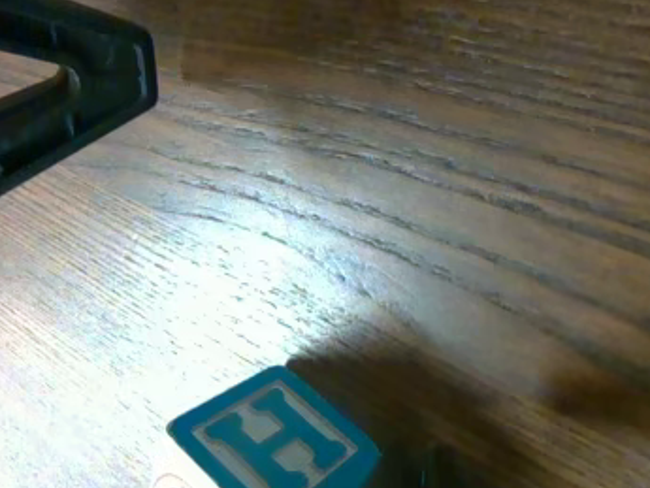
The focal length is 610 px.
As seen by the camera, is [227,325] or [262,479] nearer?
[262,479]

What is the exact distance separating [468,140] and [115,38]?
0.067 meters

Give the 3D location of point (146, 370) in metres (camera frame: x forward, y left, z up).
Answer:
(0.169, 0.046, -0.033)

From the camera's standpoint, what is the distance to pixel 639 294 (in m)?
0.083

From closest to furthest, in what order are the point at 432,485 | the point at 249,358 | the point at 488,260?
the point at 432,485 < the point at 488,260 < the point at 249,358

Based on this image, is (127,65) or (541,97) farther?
(127,65)

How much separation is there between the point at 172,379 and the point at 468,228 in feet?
0.316

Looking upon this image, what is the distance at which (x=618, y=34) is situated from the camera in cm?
7.7

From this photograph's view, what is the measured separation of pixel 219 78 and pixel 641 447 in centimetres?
10.2

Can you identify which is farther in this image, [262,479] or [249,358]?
[249,358]

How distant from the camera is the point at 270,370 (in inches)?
5.06

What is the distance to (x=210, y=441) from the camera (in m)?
0.111

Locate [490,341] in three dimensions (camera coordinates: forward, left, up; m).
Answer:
(0.100, -0.028, -0.017)

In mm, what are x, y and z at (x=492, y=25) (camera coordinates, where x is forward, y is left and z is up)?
(88, -25, 32)

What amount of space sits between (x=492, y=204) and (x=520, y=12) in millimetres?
29

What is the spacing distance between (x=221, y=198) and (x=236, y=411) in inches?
1.76

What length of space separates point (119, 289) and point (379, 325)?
0.082 metres

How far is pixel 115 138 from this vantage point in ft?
0.504

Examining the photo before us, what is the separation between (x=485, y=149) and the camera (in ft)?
0.306

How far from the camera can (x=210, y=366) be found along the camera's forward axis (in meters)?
0.151

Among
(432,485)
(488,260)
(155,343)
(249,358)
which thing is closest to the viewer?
(432,485)

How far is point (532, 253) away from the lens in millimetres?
92

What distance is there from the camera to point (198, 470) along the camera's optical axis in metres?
0.106
